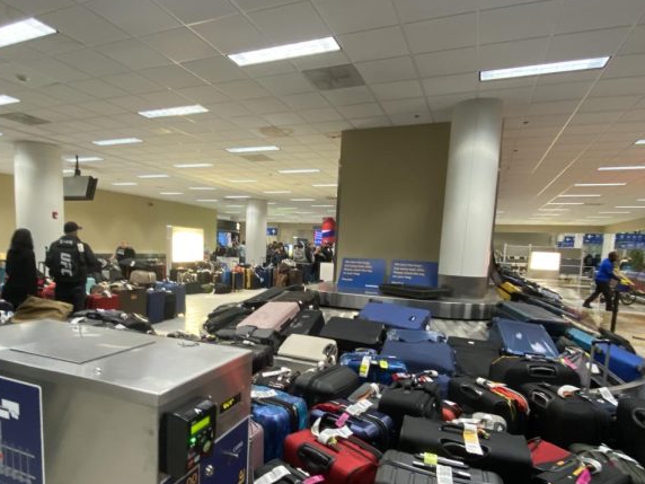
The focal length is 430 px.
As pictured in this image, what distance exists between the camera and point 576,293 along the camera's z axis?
17.6 m

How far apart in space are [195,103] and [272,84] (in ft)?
4.90

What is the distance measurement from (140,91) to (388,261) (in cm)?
484

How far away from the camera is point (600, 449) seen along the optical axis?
198cm

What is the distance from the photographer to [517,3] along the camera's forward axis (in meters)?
3.87

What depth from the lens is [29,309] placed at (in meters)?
3.47

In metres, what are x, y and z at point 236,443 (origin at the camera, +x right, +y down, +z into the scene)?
(-0.22, 0.50, 0.99)

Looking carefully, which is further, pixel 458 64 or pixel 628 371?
pixel 458 64

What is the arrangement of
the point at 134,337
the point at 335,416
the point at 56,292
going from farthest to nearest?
1. the point at 56,292
2. the point at 335,416
3. the point at 134,337

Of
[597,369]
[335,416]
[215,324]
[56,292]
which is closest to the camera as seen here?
[335,416]

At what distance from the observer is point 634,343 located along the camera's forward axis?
7.47m

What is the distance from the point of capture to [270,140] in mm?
8870

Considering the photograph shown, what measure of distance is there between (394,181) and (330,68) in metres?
3.04

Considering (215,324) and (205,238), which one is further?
(205,238)

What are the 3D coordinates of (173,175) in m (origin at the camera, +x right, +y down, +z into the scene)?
(-4.82, -2.04, 13.66)

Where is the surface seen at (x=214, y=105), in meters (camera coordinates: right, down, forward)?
(-1.67, -2.01, 6.67)

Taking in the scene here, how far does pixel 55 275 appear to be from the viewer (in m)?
5.29

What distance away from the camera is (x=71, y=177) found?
34.4ft

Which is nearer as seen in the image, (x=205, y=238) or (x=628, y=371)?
(x=628, y=371)

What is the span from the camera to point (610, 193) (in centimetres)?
1499

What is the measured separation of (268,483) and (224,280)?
11.5m

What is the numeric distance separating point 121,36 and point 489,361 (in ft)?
15.4

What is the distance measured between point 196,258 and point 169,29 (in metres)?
8.81
